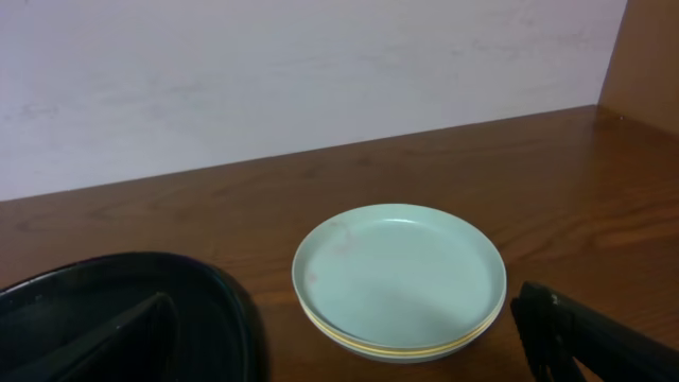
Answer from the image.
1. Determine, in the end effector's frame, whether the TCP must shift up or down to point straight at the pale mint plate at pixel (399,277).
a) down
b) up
a
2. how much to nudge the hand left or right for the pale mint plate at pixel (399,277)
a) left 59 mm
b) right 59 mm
b
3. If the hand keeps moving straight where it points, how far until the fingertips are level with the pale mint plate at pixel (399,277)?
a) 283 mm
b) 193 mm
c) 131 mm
b
